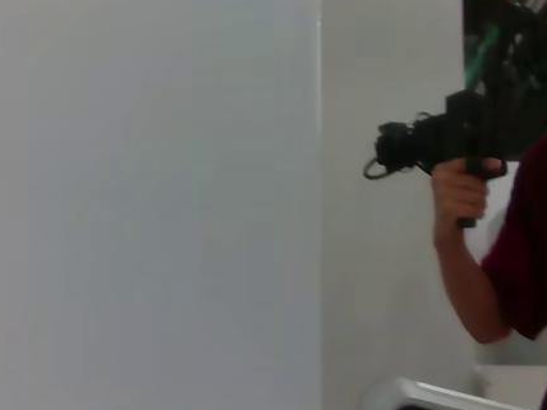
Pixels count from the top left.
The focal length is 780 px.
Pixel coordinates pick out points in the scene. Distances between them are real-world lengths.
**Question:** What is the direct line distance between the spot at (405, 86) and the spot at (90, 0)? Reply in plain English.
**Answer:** About 1080 millimeters, straight-line.

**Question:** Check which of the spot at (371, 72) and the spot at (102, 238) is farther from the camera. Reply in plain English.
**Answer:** It's the spot at (371, 72).

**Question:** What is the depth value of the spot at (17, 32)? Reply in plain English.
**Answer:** Maybe 845 millimeters.

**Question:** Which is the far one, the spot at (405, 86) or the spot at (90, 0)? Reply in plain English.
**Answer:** The spot at (405, 86) lies farther out.

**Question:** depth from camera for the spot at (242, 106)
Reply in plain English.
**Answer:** Its depth is about 837 millimeters.

